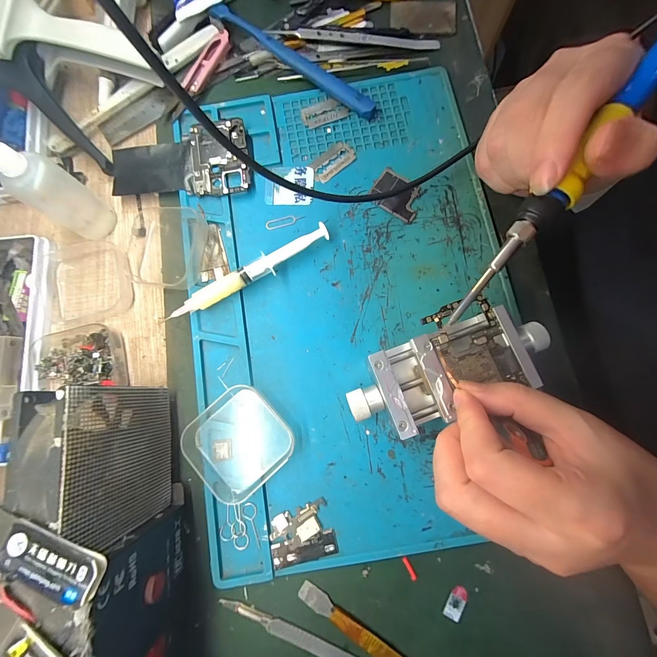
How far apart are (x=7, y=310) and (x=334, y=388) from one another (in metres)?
0.27

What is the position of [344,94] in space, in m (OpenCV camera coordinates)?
(0.014, -0.202, 0.255)

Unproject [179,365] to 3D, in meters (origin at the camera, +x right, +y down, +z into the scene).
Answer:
(-0.116, 0.029, 0.228)

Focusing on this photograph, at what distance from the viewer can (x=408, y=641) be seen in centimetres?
18.6

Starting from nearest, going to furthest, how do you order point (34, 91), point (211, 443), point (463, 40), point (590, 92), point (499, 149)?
point (590, 92), point (499, 149), point (211, 443), point (34, 91), point (463, 40)

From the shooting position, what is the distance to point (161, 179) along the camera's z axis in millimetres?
250

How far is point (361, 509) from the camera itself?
20.1 cm

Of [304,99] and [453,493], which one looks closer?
[453,493]

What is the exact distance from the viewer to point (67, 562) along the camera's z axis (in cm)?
11.8

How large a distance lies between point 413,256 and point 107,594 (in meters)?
0.27

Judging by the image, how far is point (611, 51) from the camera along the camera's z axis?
0.14 metres

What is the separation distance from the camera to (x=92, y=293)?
0.24 metres

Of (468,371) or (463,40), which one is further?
(463,40)

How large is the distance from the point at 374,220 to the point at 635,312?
27.4 centimetres

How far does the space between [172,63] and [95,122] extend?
87 millimetres

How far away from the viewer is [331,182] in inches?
9.71

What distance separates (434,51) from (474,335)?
269mm

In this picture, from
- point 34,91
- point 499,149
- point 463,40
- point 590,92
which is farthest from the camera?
point 463,40

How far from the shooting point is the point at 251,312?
0.753ft

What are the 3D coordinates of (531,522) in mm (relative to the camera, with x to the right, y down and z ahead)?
(89, 85, 126)

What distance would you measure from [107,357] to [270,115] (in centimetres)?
24.2

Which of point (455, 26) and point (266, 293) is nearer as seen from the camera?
point (266, 293)

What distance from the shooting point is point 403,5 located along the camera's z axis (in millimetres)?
277
